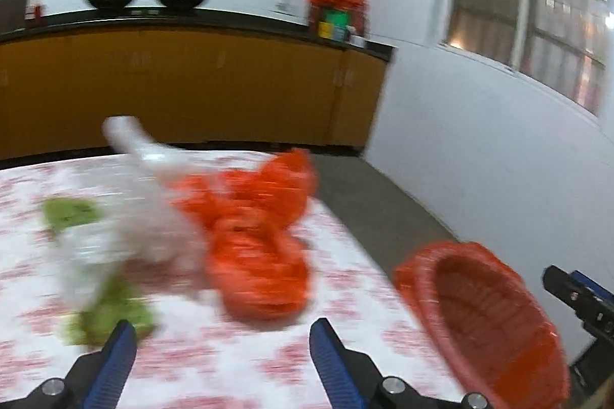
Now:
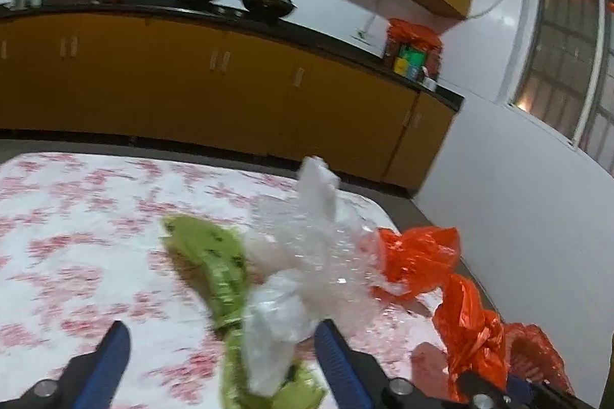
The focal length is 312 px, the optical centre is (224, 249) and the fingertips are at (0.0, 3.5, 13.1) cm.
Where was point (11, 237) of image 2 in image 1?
out of view
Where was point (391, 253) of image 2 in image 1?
[233, 187]
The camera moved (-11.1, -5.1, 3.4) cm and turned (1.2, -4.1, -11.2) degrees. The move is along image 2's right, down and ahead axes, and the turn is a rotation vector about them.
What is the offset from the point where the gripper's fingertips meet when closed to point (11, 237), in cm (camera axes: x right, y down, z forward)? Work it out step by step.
Same point in image 1: out of view, so can't triangulate
Estimated depth ≈ 23.7 cm
Right of the camera ≈ -19.6 cm
Down from the camera ≈ -1.0 cm
Offset = (right, down, depth) − fingertips = (-19.6, -1.0, 23.7) − (0.0, 3.5, 13.1) = (-19.6, -4.5, 10.6) cm
Between the fingers? no
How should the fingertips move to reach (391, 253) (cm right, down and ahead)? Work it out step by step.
Same point in image 1: (233, 187)
Lens distortion: too large to triangulate
Estimated depth ≈ 25.7 cm
Right of the camera ≈ 15.3 cm
Down from the camera ≈ 0.4 cm
Offset = (right, down, depth) − fingertips = (15.3, 0.4, 25.7) − (0.0, 3.5, 13.1) = (15.3, -3.1, 12.6) cm
Between the fingers? no
